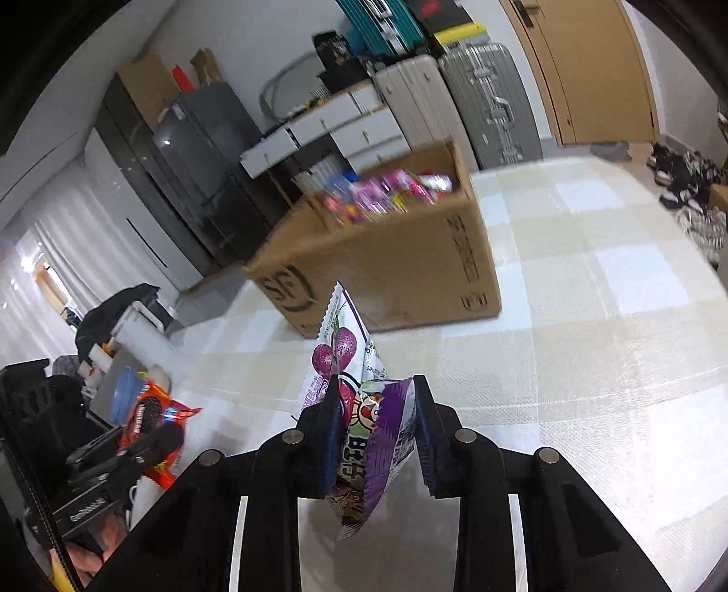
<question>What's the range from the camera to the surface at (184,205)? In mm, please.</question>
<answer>2168 mm</answer>
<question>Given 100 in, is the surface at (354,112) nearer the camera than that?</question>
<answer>Yes</answer>
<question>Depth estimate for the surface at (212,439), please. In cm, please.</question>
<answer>27.7 cm</answer>
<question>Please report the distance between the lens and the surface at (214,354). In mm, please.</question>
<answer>415 mm</answer>
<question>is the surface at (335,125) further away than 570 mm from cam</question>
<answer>Yes</answer>
